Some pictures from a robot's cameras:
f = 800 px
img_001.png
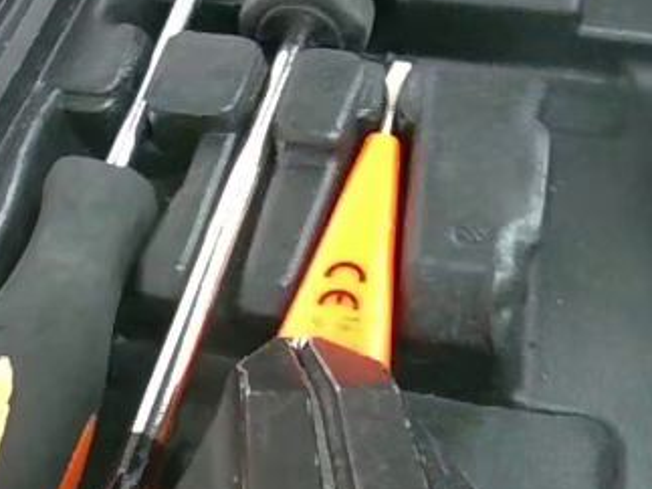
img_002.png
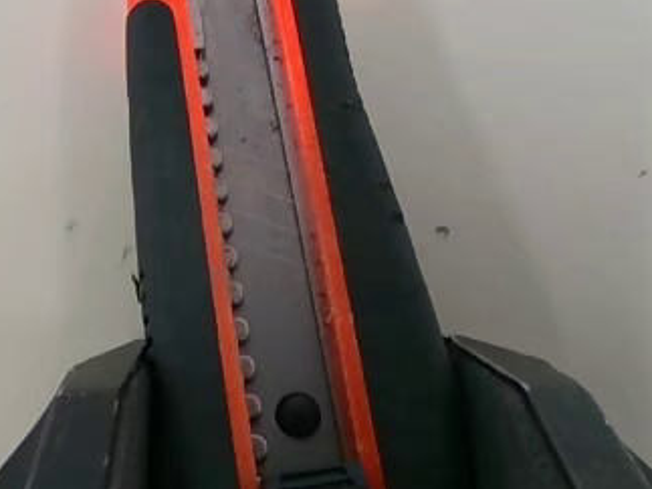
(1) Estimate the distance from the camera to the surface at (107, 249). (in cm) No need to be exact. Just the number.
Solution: 11
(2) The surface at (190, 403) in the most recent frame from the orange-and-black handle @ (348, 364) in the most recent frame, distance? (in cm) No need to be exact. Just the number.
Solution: 2
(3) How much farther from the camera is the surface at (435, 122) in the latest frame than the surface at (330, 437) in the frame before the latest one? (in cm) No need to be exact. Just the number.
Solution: 2
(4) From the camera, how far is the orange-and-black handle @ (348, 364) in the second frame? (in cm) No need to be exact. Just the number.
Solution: 9
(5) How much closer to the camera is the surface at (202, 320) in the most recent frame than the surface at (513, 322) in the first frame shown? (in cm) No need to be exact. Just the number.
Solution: 2
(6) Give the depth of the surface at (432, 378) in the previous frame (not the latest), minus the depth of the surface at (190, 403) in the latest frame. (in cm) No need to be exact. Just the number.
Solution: 3
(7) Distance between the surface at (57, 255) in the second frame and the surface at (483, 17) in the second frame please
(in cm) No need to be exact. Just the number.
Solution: 7
